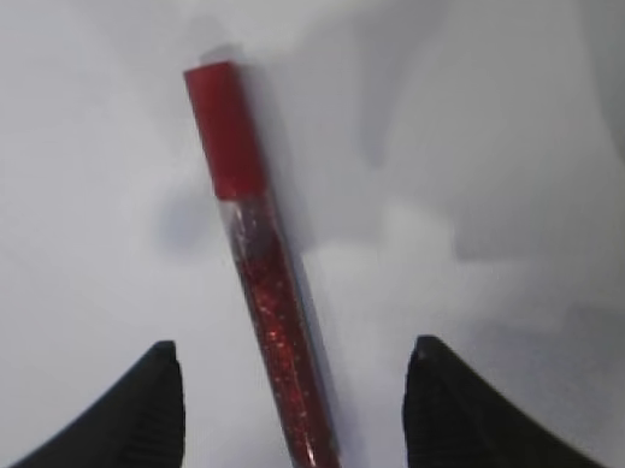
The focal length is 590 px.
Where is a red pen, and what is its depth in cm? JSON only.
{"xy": [223, 116], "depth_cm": 14.4}
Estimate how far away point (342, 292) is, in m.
0.17
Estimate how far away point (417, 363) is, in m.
0.11
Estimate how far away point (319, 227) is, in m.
0.16
